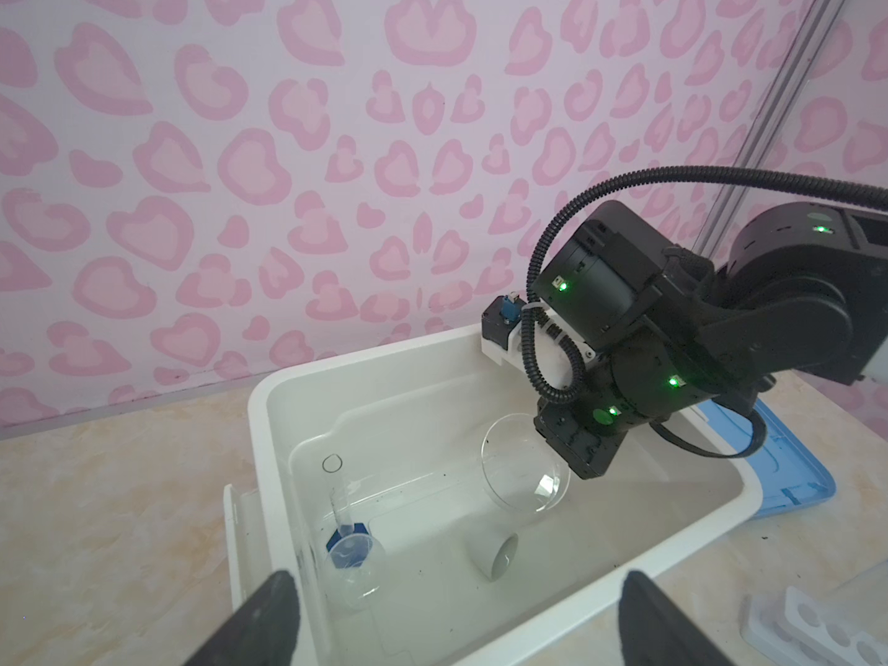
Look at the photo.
**How far away from the fingertips is the small cup at (492, 541), in metres?**
0.354

